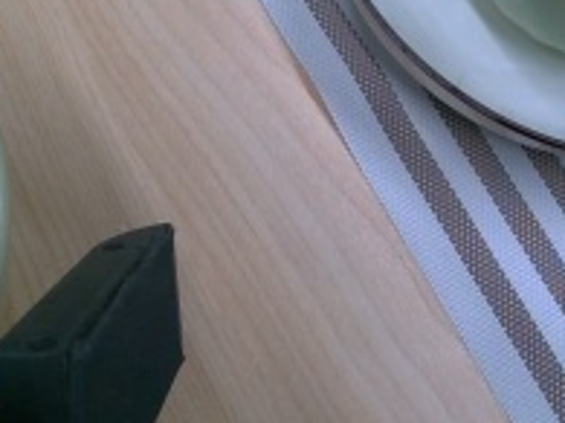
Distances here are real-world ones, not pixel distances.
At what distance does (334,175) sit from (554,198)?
0.081 m

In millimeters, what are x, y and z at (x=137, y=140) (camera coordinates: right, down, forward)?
(-43, -21, 196)

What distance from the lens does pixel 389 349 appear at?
0.189 m

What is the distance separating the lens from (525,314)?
0.657ft

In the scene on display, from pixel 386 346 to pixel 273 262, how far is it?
4.3cm

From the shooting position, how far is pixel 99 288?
0.079 metres

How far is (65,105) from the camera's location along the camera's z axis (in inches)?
7.67

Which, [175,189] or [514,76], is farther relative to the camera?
[514,76]

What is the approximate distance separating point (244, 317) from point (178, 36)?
0.094 metres

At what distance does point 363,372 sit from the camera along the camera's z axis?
7.30 inches

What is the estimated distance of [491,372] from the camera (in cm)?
19.2

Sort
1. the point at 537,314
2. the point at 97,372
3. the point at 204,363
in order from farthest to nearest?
the point at 537,314
the point at 204,363
the point at 97,372

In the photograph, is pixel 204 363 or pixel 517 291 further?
pixel 517 291

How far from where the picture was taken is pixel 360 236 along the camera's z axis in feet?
0.651

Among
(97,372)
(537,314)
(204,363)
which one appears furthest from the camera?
(537,314)

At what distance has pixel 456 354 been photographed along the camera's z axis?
19.2 cm

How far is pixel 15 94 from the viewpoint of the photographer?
193 mm

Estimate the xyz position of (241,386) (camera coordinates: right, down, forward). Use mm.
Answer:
(-11, 49, 178)

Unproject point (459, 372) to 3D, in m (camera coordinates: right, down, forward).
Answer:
(0.055, 0.050, 0.191)

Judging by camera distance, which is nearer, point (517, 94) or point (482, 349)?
point (482, 349)

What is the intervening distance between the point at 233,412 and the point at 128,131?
8.8 cm

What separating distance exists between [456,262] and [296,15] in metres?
0.101

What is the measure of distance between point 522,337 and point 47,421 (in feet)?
0.548
